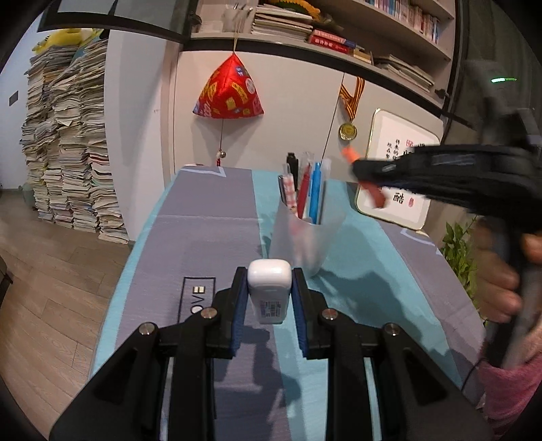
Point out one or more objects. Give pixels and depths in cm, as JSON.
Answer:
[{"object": "teal-and-grey table mat", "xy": [210, 210], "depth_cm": 33.8}, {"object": "translucent pen cup", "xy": [307, 234], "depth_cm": 20.5}]

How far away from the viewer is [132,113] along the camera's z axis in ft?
1.55

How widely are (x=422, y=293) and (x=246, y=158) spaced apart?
630 millimetres

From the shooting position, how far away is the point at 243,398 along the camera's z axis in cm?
13.3

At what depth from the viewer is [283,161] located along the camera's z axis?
696 millimetres

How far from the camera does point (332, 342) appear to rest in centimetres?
6.5

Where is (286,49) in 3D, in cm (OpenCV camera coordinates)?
(4.2, -52.5, 47.5)

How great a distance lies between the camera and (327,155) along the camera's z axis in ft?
2.26

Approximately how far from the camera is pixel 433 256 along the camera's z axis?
0.34 meters

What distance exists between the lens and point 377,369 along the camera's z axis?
0.182ft

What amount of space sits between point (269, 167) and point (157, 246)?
1.724ft

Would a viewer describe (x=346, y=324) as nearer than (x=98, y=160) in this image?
Yes

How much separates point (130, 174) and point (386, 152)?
779mm

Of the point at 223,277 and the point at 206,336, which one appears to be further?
the point at 223,277

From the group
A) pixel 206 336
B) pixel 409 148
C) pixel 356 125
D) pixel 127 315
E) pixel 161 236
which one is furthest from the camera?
pixel 356 125

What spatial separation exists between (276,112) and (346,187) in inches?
12.55

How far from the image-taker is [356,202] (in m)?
0.41

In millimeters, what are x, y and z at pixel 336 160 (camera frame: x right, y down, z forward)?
(232, -219, 705)
